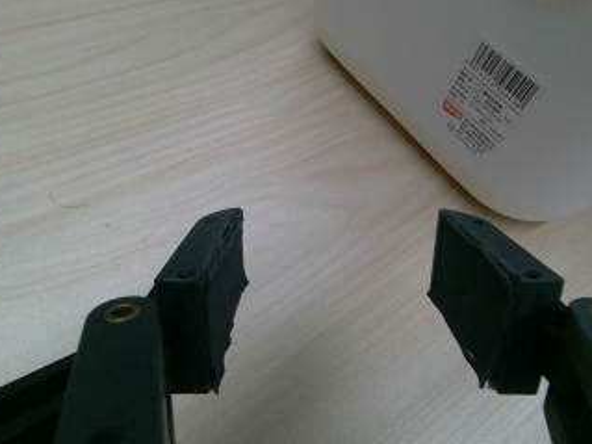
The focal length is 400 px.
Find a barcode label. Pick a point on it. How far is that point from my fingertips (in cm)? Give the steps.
Where the fingertips would meet: pixel (340, 248), depth ~ 11.4 cm
Barcode label: pixel (487, 62), depth ~ 13.2 cm
Forward = object depth - fingertip depth = 13.2 - 11.4 = 1.8 cm
Right of the fingertips ~ 5.0 cm
Down from the fingertips ~ -6.0 cm
Distance = sqrt(forward**2 + right**2 + down**2) = sqrt(1.8**2 + 5.0**2 + (-6.0)**2) = 8.0 cm
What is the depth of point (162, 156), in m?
0.170
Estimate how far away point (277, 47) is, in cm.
21.9
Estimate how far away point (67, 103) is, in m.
0.179
